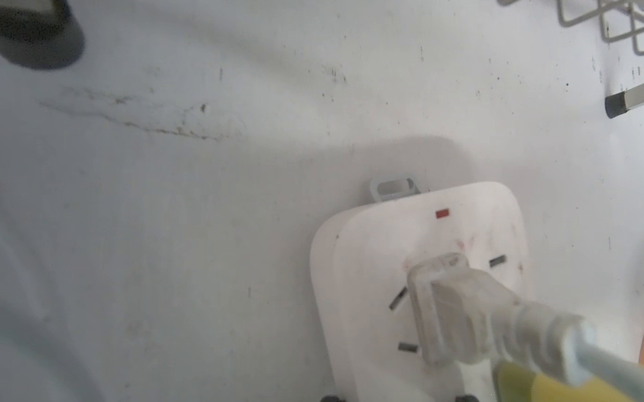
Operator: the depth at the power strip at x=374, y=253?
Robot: 9.2 cm
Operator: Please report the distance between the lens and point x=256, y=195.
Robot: 10.6 cm
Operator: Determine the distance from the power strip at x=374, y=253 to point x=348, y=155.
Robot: 4.1 cm
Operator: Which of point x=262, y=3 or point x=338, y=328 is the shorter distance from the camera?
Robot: Point x=338, y=328
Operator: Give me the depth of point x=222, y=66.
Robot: 10.4 cm
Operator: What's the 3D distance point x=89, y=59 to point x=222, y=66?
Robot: 3.2 cm
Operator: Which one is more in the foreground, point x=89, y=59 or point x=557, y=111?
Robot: Point x=89, y=59
